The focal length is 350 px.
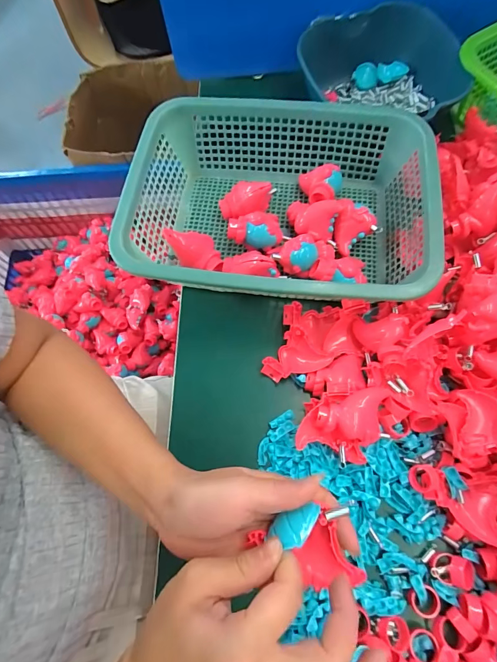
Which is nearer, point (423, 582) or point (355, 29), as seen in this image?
point (423, 582)

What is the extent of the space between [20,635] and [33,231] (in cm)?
111.0

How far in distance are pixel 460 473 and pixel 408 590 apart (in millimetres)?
118

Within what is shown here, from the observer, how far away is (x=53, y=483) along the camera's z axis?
321 mm

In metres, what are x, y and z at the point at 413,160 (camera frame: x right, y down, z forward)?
(0.203, -0.209, 0.433)

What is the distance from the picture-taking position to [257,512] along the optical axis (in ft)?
0.74

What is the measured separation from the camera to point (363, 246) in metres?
0.47

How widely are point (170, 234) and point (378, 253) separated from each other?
26.7cm

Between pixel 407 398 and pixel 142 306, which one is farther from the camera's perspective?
pixel 142 306

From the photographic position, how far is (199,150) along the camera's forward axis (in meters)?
0.50

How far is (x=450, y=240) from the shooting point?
1.412 feet

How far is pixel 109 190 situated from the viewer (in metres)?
0.96

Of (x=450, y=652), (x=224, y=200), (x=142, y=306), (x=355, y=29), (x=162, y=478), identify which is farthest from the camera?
(x=142, y=306)

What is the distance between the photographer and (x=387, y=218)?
1.552 ft

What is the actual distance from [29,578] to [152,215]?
1.247 feet

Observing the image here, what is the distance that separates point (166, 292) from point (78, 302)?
0.22 metres

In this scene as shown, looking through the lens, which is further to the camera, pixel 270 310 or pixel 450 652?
pixel 270 310

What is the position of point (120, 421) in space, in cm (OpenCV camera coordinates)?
(-10.3, 7.3, 28.7)

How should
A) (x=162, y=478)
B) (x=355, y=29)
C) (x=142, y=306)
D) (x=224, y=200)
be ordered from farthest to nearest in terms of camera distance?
(x=142, y=306), (x=355, y=29), (x=224, y=200), (x=162, y=478)

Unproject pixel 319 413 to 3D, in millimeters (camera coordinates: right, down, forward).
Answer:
(71, 83, 348)

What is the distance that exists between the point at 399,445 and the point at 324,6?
0.61 meters

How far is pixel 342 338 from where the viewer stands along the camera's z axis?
1.295ft

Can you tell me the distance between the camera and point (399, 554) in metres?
0.33
